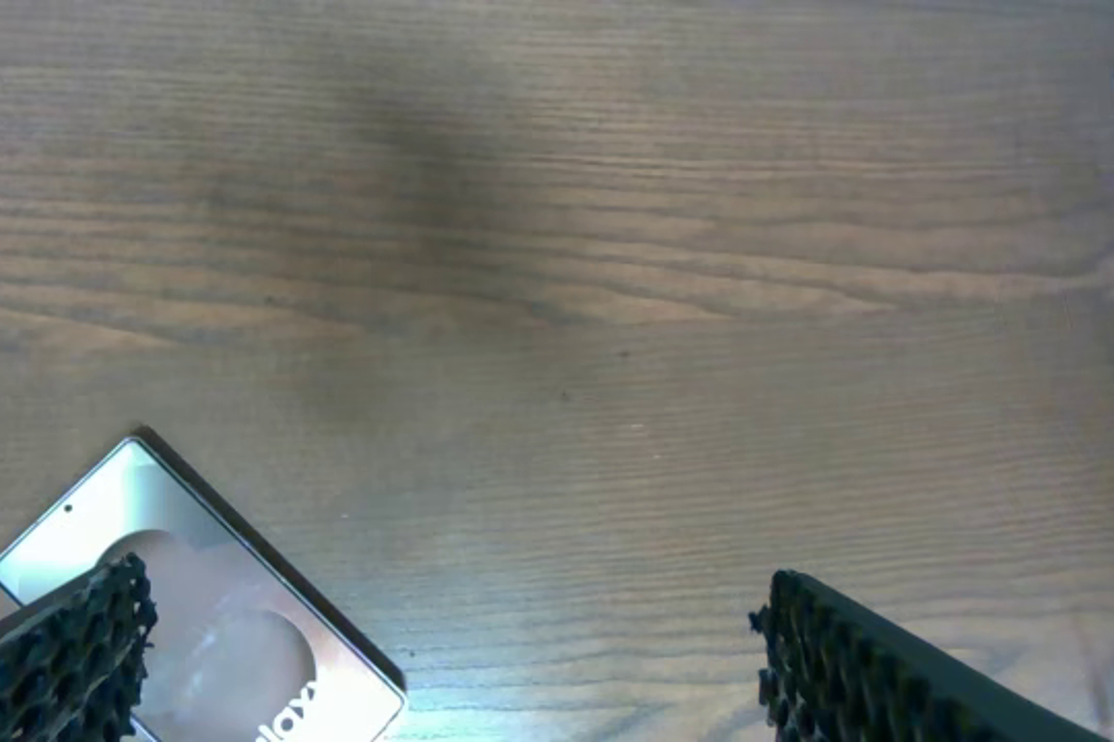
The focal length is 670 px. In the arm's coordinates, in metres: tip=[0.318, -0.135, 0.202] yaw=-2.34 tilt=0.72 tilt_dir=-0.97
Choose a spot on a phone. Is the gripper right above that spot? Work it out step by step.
Phone: at (267, 670)
Going straight down, the gripper lands at: (387, 559)
Gap right in the image ≈ -0.047 m
Gap up in the image ≈ -0.044 m
Image right, in the arm's axes = (cos(yaw), sin(yaw)) = (cos(-2.34), sin(-2.34)) = (-0.696, -0.718)
Image up, in the arm's axes = (-sin(yaw), cos(yaw)) = (0.718, -0.696)
Move = gap right × image right + gap up × image up = -0.047 × (-0.696, -0.718) + (-0.044) × (0.718, -0.696) = (0.001, 0.064) m
New position = tip + move = (0.318, -0.135) + (0.001, 0.064) = (0.319, -0.071) m
Length of the move = √(0.001² + 0.064²) = 0.064 m
Lined up (within 0.02 m)? 0.064 ≥ 0.02, so no
